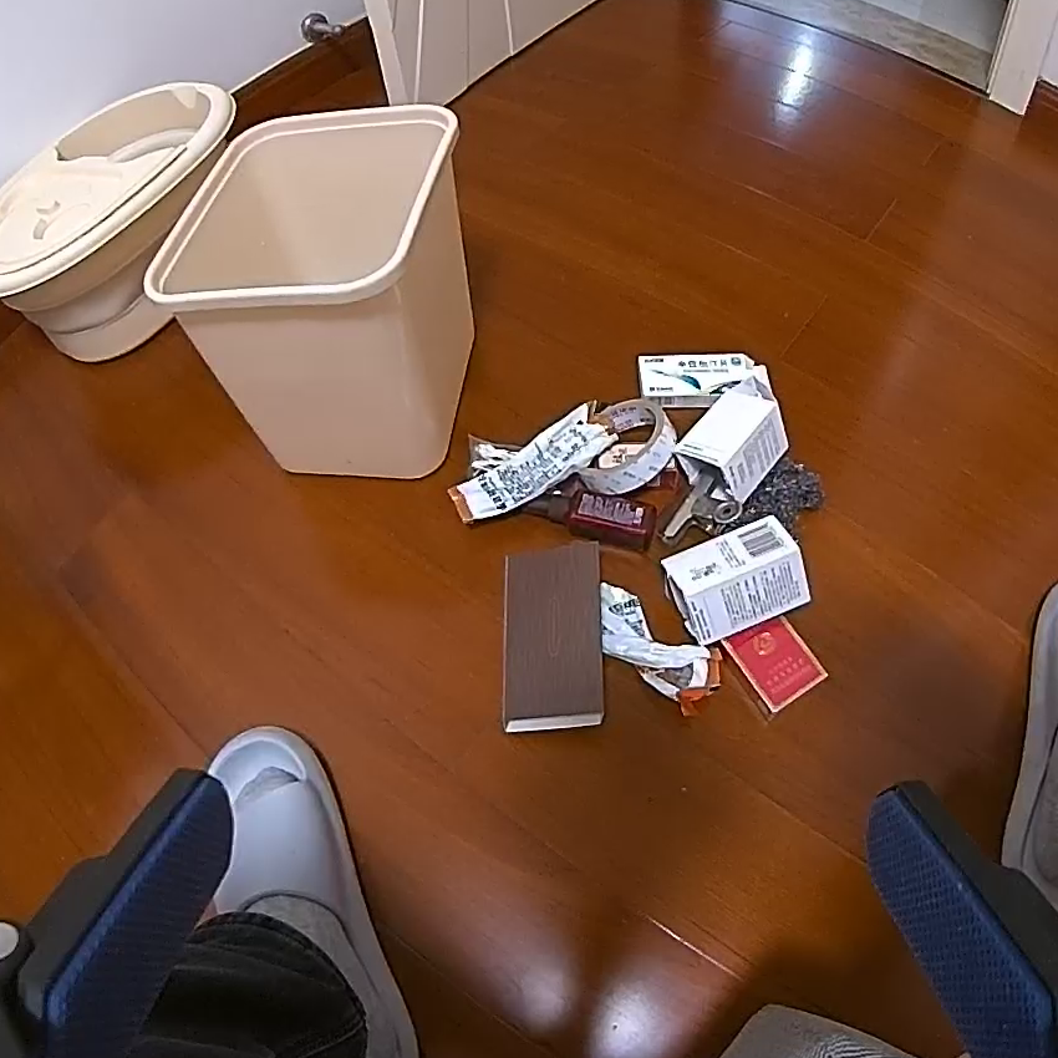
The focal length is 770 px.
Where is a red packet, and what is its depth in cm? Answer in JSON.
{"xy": [774, 667], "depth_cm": 56.5}
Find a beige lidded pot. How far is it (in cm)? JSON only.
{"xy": [96, 225], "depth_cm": 63.0}
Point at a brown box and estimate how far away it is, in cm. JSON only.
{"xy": [553, 639], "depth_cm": 57.1}
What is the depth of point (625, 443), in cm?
64.1
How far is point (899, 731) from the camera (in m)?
0.555
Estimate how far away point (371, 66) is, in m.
1.103
